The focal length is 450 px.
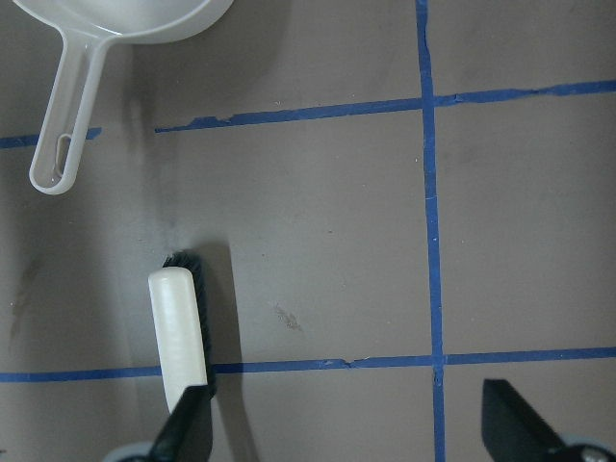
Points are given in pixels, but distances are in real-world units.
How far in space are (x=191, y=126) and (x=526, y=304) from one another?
34.9 centimetres

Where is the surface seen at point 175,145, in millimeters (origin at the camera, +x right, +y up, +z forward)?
(-125, 79, 416)

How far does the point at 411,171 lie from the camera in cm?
40.3

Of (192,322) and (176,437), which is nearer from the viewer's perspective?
(176,437)

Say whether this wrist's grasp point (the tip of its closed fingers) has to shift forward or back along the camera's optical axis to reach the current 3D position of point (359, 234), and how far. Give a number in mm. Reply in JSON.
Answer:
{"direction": "forward", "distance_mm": 255}

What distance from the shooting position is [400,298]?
0.420 m

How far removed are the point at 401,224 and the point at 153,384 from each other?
0.293m

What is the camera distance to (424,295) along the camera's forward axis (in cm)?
41.8

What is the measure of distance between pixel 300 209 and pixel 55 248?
245 mm

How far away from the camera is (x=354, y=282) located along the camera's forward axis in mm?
421

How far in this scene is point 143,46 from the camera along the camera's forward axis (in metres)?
0.405

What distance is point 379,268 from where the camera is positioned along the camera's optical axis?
1.370ft

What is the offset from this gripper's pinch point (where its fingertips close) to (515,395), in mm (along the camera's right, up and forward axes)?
(49, 9, -28)

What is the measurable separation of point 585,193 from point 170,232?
1.245 feet

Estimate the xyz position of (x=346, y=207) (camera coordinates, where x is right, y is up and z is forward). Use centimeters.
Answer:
(3.3, 2.2, 41.2)

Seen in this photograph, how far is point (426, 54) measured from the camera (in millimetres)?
388

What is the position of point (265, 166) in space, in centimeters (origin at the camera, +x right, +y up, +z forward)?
(-4.1, 6.0, 41.2)

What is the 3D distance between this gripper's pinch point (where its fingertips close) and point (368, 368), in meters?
0.285

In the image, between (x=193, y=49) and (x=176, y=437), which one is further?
(x=193, y=49)

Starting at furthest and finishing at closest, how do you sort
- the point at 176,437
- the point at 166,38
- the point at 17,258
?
the point at 17,258
the point at 166,38
the point at 176,437

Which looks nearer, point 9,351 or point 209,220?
point 209,220

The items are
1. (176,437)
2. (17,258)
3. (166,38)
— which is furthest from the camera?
(17,258)

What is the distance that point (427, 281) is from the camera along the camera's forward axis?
16.37 inches

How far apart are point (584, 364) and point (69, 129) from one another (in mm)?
494

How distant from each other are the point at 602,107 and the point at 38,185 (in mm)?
463

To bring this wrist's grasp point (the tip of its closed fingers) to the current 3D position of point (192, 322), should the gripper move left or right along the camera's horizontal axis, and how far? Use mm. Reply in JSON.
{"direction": "left", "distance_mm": 114}

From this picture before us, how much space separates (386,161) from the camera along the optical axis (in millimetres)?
403
